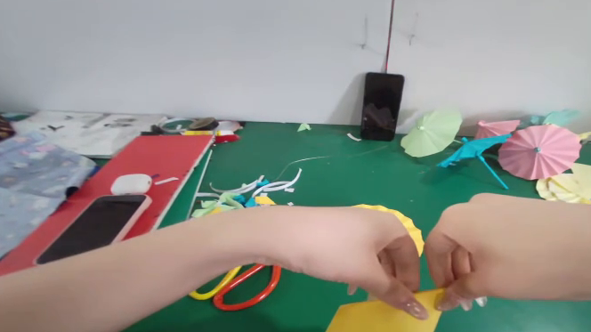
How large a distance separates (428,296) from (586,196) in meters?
0.477

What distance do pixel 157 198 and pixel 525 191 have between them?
1.985ft

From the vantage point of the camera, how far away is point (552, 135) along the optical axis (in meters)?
0.428

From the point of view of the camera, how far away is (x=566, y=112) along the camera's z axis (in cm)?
44.9

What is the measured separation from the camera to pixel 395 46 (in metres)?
0.528

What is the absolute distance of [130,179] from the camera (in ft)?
1.700

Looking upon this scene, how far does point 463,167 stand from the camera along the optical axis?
0.509 metres

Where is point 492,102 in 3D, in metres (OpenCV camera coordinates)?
(0.416, -0.186, 0.571)

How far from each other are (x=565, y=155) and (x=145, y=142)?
794mm

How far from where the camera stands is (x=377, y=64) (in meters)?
0.559

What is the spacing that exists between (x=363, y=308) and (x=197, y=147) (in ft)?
1.830

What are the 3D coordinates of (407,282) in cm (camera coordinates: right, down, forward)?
(6.6, 9.4, 14.8)

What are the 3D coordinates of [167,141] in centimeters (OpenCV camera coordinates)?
(-24.5, -5.6, 68.0)

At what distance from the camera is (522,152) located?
44.4 cm

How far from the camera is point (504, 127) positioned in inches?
18.96

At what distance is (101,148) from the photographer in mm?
686

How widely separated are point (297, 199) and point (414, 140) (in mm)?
276
